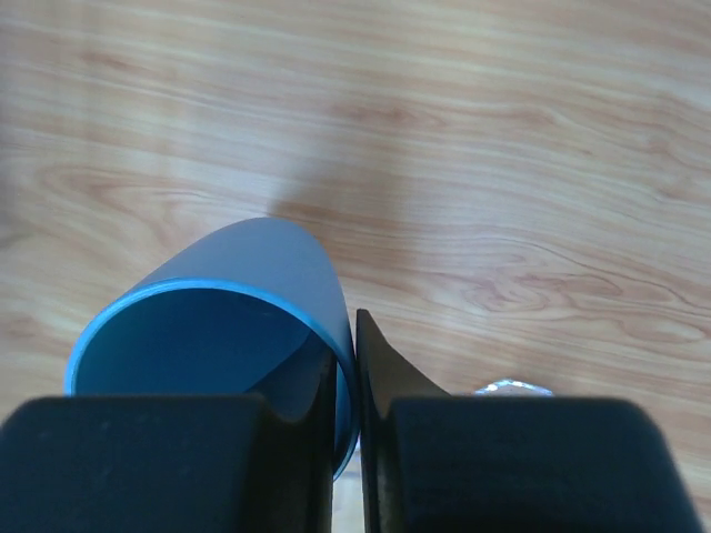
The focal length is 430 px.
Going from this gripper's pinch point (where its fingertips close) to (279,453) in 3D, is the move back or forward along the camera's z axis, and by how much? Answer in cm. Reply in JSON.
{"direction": "back", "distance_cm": 10.4}

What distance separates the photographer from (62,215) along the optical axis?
9.57 inches

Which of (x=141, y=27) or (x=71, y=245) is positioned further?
(x=71, y=245)

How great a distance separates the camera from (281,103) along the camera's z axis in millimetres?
212

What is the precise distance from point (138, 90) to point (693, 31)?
0.850 feet

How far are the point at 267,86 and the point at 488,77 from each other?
0.11 meters

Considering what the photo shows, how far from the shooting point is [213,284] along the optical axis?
10.1 cm

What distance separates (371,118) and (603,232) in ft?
0.43

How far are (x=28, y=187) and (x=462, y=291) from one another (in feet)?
0.82

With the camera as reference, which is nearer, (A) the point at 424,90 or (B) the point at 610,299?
(A) the point at 424,90

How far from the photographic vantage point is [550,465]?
0.099ft

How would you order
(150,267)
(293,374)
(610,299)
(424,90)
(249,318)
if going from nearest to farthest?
1. (293,374)
2. (249,318)
3. (424,90)
4. (610,299)
5. (150,267)

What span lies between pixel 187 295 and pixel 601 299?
0.671 feet

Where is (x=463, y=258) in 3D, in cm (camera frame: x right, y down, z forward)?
(6.0, -0.3, 22.7)

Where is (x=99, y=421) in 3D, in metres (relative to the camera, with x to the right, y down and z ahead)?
(-0.019, 0.012, 0.033)

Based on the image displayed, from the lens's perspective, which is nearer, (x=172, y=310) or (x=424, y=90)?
(x=172, y=310)

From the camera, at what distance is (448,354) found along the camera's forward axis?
24.5cm

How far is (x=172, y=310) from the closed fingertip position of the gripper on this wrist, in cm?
6.2

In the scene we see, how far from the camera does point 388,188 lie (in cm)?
21.9

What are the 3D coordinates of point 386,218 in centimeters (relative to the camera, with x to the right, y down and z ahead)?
(1.8, -2.4, 22.4)

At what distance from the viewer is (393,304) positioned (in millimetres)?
239

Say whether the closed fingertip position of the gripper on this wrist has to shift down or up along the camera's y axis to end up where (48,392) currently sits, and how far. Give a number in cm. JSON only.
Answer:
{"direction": "down", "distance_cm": 6.5}

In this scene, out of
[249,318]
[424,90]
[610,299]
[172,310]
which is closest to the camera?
[172,310]

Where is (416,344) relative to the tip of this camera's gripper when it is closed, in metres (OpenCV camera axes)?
(0.038, 0.025, 0.096)

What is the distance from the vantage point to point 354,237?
0.752 ft

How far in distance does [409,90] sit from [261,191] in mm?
90

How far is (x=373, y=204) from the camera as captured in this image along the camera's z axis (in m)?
0.22
